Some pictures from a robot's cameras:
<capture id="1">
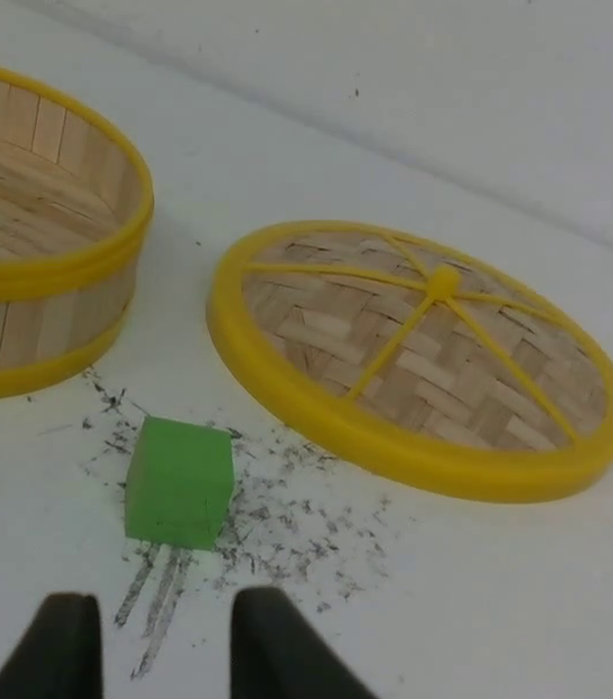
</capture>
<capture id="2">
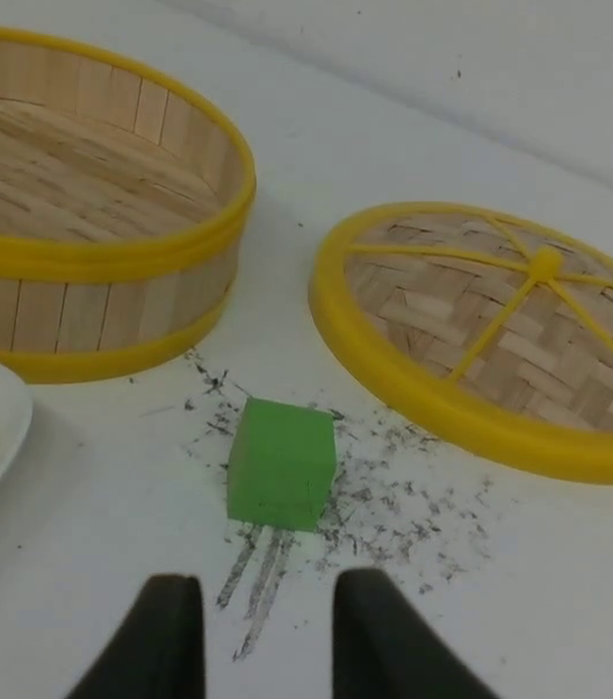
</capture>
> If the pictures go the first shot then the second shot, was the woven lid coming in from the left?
yes
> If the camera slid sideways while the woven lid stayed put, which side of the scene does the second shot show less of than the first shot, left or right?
right
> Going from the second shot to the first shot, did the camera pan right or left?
right
